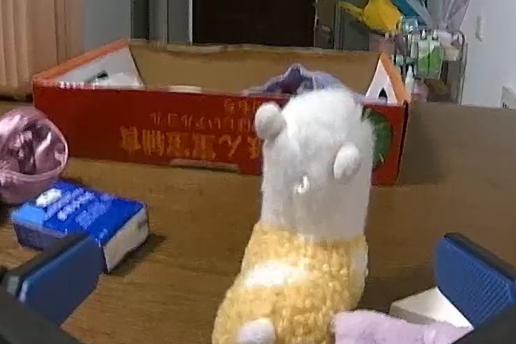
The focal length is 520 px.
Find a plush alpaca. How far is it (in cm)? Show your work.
Position in the image: (303, 239)
Endpoints: (254, 226), (367, 248)
Span in pixels = sqrt((367 - 254)^2 + (248 - 226)^2) = 115 px
Physical span ≈ 5.4 cm
Distance from the camera = focal length * physical span / span in pixels = 520 * 5.4 / 115 = 24.4 cm
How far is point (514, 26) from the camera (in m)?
1.455
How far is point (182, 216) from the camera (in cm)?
36.1
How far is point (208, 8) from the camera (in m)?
5.020
